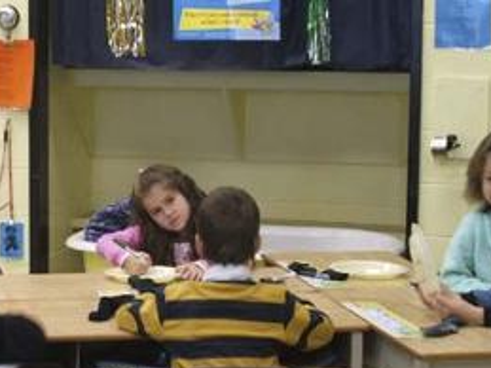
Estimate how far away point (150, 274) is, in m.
4.660
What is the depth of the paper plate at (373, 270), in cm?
479.3
